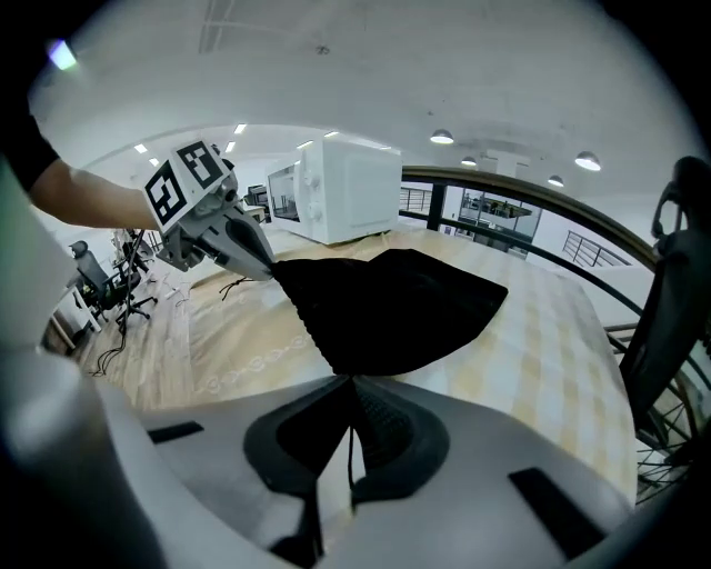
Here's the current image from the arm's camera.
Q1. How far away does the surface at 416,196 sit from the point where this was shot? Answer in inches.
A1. It's roughly 206.5 inches from the lens.

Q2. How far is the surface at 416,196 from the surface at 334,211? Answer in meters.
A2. Around 6.232 meters.

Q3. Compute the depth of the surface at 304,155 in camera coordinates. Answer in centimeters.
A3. 31.8 centimeters from the camera.

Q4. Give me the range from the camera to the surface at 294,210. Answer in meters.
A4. Somewhere near 0.458 meters.

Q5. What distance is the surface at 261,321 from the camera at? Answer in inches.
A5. Maybe 7.9 inches.

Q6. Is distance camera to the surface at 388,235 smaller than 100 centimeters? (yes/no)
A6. Yes.

